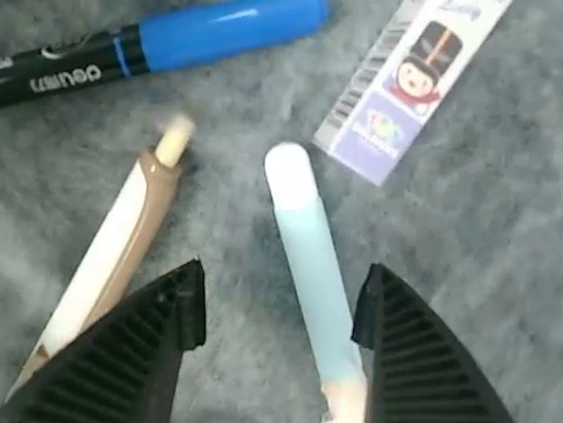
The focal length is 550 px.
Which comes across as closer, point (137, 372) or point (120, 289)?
point (137, 372)

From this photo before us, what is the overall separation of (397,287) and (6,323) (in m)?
0.10

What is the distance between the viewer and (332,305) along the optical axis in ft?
0.47

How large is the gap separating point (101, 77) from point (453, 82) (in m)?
0.09

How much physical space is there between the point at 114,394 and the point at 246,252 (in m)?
0.06

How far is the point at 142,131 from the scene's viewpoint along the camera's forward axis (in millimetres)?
133

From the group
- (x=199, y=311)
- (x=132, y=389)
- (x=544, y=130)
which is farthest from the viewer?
(x=544, y=130)

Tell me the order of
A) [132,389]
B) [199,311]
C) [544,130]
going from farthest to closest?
[544,130], [199,311], [132,389]

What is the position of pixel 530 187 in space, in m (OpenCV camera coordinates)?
(0.066, -0.006, 0.149)

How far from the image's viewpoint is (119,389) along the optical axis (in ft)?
0.29

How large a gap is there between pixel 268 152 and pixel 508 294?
0.255ft

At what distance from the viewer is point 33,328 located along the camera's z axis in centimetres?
14.1

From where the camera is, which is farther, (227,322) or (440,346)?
(227,322)

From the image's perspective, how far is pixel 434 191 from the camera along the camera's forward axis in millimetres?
146

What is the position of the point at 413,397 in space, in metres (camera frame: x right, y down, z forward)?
(0.021, 0.030, 0.092)

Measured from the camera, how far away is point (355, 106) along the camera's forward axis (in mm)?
126

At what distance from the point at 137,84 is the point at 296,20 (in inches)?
1.61

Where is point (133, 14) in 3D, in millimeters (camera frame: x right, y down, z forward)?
(-35, -46, 126)

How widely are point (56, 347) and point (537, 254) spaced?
12.8 cm

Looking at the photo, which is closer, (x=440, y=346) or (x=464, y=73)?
(x=440, y=346)

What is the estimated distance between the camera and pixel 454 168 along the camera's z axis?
14.5 cm

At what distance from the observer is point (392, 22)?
13.2cm

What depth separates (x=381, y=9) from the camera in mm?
134
